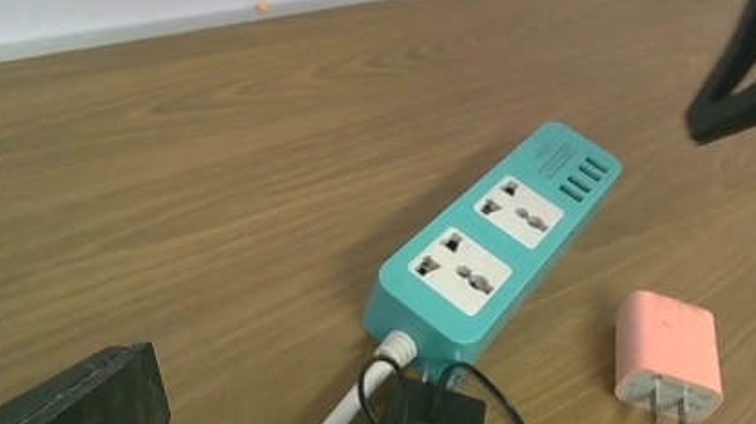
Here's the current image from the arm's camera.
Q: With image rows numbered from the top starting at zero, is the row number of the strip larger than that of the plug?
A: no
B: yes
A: A: no
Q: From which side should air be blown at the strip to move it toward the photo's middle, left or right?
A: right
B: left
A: A: right
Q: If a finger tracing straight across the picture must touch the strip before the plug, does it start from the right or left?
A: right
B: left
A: B: left
